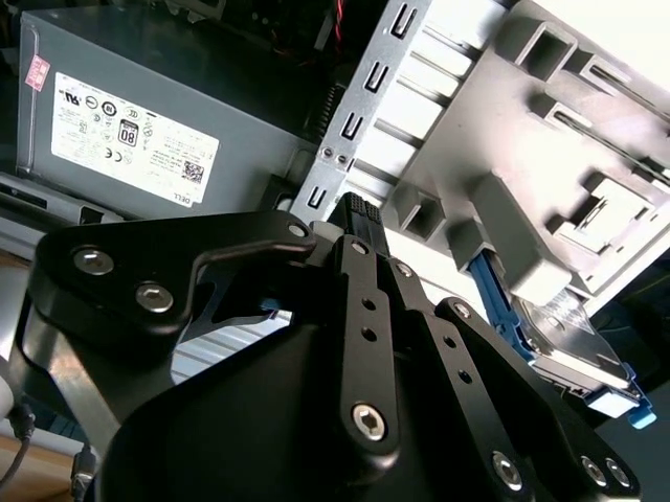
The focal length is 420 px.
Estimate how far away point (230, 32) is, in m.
0.290
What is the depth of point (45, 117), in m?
0.197
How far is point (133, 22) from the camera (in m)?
0.225
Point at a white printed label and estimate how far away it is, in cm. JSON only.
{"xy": [108, 135], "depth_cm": 20.0}
